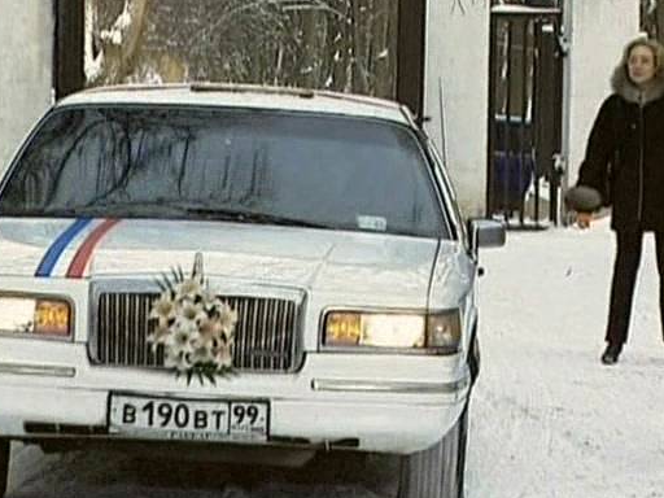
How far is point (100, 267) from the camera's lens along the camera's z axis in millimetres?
11399

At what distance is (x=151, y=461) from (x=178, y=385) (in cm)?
322

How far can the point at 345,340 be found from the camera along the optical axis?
444 inches

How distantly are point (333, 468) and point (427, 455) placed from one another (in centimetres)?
230

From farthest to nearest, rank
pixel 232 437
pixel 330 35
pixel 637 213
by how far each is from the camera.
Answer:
pixel 330 35, pixel 637 213, pixel 232 437

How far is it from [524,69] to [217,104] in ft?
82.9

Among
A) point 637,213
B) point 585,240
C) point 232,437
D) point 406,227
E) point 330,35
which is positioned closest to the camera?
point 232,437

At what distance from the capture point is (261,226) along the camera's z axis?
41.9 feet

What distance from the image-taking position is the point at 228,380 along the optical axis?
1114 centimetres

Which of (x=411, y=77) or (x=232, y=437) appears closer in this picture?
(x=232, y=437)

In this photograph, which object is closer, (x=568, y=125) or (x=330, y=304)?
(x=330, y=304)

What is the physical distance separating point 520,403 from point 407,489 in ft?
18.6

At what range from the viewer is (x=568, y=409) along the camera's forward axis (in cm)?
1747

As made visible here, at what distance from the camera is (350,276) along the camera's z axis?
456 inches

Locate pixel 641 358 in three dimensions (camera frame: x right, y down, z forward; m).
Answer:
(1.99, 0.71, 21.19)

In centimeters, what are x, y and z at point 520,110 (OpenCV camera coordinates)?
(229, -168, 4003)

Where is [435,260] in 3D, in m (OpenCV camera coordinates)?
(0.39, 0.04, 12.48)

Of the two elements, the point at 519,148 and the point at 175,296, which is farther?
the point at 519,148

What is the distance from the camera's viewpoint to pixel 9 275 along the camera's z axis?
1146 centimetres

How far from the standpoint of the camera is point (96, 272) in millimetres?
11329

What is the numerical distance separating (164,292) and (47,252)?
76 centimetres

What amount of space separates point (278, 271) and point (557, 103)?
2842 cm

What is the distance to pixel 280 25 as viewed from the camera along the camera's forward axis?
163 feet
